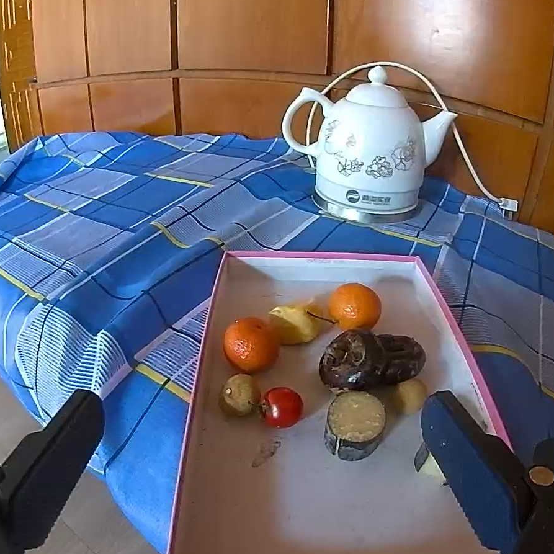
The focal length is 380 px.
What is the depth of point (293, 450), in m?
0.214
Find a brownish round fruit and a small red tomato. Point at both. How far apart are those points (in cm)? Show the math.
Brownish round fruit: at (239, 395), depth ≈ 22.4 cm
Small red tomato: at (282, 407), depth ≈ 21.8 cm
Offset in the image plane ≈ 2.7 cm
Depth offset = 22.4 - 21.8 = 0.6 cm
Distance = sqrt(offset in the image plane^2 + depth offset^2) = sqrt(2.7^2 + 0.6^2) = 2.8 cm
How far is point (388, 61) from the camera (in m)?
0.531
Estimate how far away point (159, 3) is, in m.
0.688
